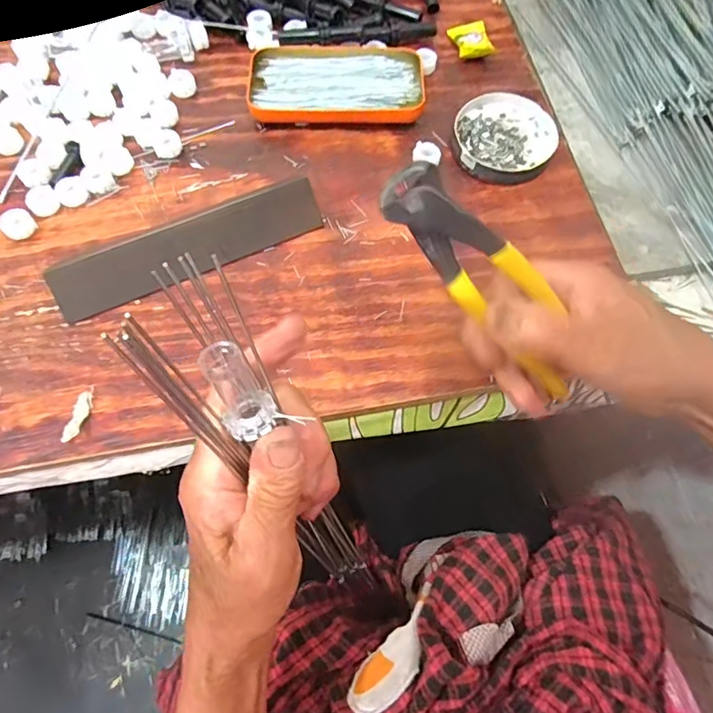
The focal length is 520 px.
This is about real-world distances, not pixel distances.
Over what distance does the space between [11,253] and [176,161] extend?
0.141 metres

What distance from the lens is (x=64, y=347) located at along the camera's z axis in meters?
0.358

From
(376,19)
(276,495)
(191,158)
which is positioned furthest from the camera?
(376,19)

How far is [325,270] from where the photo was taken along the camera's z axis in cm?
38.2

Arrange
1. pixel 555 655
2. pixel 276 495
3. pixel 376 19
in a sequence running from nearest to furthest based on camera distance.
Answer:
pixel 276 495, pixel 555 655, pixel 376 19

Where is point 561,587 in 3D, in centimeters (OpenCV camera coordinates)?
(15.5, 17.4, 39.2)

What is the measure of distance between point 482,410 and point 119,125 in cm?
36.7

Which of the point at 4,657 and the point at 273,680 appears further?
the point at 4,657

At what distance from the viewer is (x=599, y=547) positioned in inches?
16.40

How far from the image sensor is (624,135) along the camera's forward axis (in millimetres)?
443

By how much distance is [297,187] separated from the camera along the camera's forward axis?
0.387 m

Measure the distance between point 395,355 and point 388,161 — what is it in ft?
0.560

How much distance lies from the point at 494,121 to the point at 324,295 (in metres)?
0.213

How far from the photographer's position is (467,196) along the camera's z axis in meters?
0.413

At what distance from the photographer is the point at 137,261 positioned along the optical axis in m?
0.365

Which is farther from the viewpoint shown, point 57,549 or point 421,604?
point 57,549

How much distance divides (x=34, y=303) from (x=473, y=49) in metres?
0.414

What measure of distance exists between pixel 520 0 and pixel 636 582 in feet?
1.773

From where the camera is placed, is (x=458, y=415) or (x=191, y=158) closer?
(x=458, y=415)

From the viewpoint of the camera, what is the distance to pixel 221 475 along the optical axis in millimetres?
227

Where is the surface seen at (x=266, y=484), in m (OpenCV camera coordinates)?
(-0.039, 0.055, 0.224)

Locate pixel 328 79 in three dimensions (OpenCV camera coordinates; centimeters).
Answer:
(-2.4, -23.7, 44.5)

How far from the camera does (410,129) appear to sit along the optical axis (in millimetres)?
442
